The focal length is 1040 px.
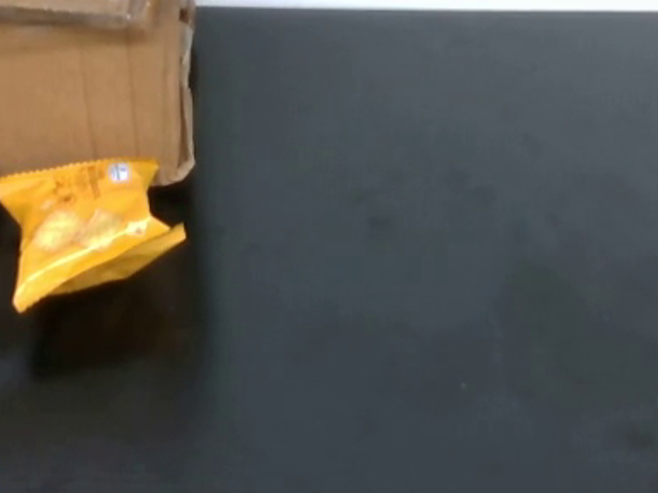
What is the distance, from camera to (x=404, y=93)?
577 millimetres

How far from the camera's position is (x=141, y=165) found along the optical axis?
0.472m

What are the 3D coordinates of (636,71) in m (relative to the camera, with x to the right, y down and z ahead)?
(0.181, -0.103, 0.620)

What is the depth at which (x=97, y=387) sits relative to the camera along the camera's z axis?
1.306ft

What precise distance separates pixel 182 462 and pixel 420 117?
258 millimetres

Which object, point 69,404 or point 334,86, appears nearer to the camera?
point 69,404

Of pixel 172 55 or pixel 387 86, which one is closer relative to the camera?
pixel 172 55

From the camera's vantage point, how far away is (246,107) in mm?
552

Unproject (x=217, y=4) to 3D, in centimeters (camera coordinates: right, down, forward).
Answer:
(-6.9, -15.0, 65.3)

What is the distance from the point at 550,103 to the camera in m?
0.584

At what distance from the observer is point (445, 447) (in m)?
0.392

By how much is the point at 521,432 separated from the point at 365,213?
0.140m

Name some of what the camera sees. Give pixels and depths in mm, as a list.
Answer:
- small orange pack (85, 227): 431 mm
- black table (511, 275): 471 mm

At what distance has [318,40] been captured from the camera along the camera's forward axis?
0.611m

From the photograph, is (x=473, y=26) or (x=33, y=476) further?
(x=473, y=26)

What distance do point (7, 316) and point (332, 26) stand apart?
289 mm

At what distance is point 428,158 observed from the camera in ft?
1.750

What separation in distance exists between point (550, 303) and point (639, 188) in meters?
0.109
